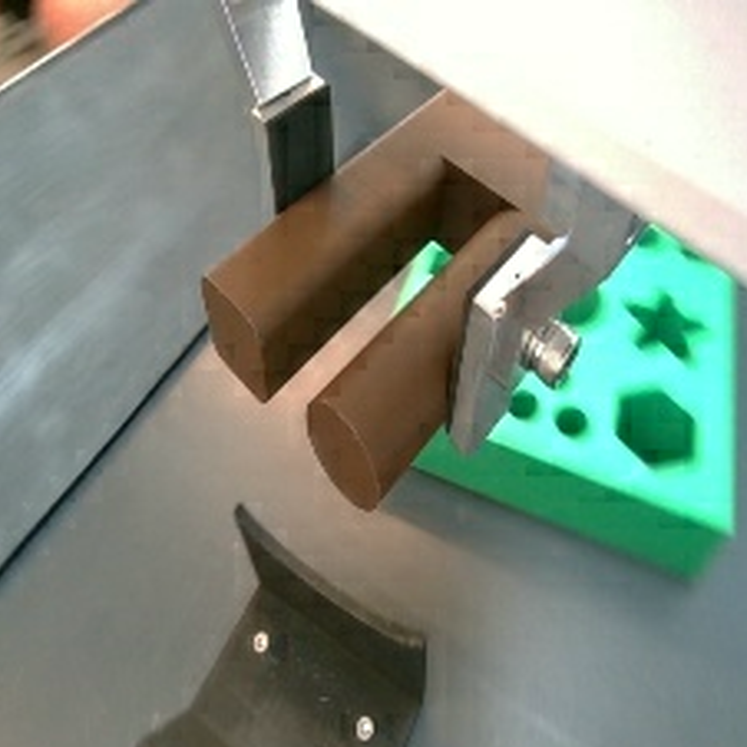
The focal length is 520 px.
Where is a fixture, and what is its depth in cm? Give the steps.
Location: (289, 705)
Opposite edges: (216, 668), (406, 746)
Size in pixels = sqrt((406 - 216)**2 + (746 - 668)**2) = 205 px
Actual size ~ 12.0 cm
Depth = focal length * actual size / size in pixels = 520 * 12.0 / 205 = 30.4 cm
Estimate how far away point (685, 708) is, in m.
0.294
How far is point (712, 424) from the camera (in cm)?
32.5
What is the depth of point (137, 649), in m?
0.335
